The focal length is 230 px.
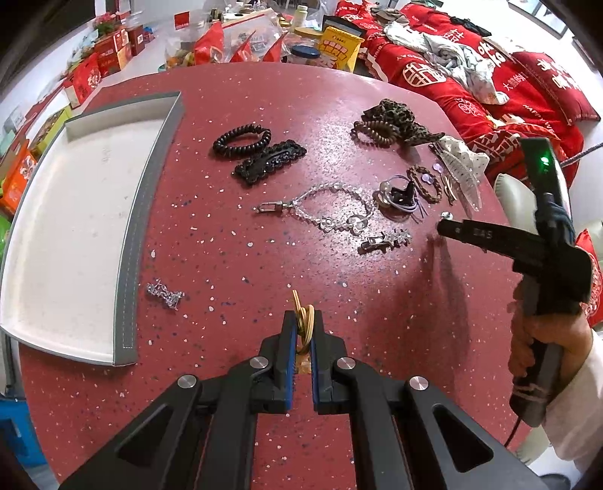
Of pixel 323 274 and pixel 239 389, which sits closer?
pixel 239 389

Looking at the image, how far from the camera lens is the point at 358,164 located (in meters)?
0.250

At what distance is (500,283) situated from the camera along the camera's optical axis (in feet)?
0.806

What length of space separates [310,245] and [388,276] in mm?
78

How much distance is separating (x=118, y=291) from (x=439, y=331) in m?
0.278

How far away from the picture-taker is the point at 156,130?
0.205 meters

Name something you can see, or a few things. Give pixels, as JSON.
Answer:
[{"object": "white tray", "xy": [68, 211]}]

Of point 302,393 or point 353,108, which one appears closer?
point 302,393

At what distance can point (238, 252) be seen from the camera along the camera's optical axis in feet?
0.600

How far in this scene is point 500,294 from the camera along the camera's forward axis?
0.238m

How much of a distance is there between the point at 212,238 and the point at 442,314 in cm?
23.3

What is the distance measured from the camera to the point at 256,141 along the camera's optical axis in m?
0.231

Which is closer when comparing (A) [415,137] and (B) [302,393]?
(B) [302,393]

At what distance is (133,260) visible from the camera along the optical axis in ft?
0.473

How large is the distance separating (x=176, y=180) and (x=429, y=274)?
0.272 metres

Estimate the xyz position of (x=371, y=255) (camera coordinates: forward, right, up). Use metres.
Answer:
(0.209, 0.063, 0.002)

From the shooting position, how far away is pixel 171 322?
15.1 cm

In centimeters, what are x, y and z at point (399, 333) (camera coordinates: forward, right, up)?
(18.8, 8.6, -6.7)
